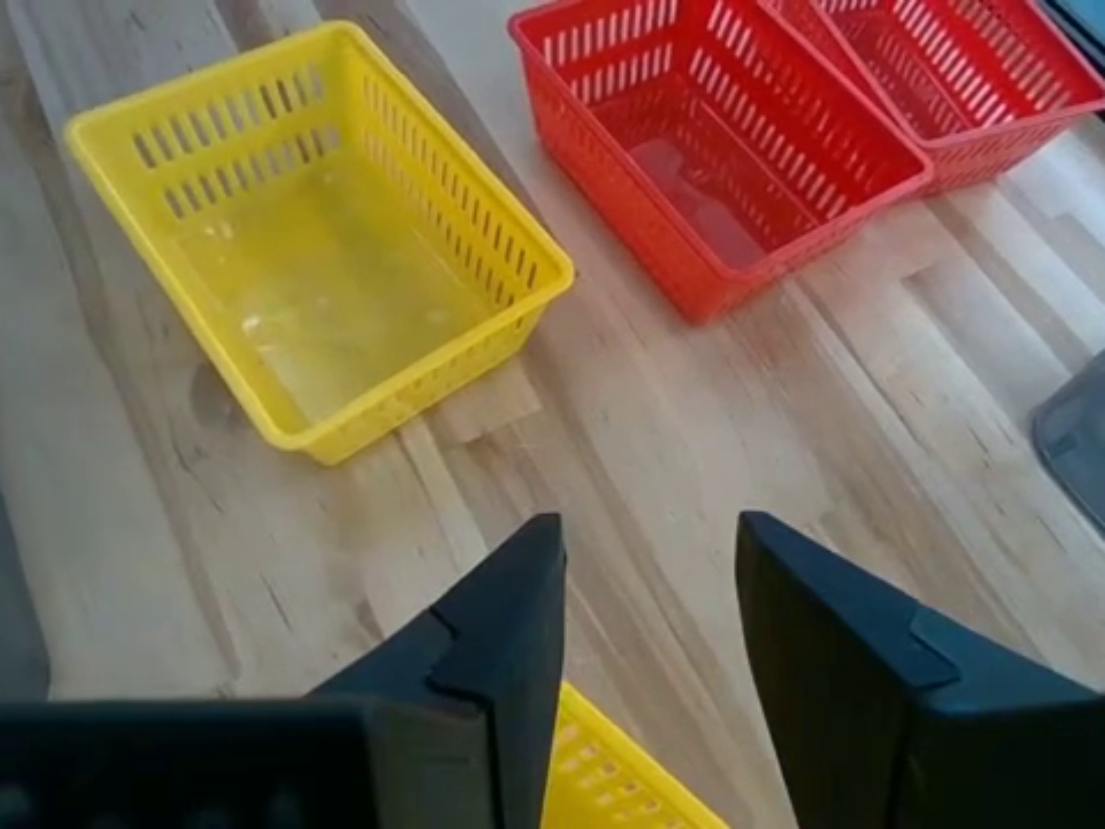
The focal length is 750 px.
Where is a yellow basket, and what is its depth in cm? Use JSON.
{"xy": [360, 272], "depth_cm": 30.9}
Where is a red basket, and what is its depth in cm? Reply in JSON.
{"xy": [728, 150], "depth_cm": 36.4}
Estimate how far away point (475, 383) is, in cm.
29.5
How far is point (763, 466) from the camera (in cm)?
29.5
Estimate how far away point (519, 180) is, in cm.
34.2
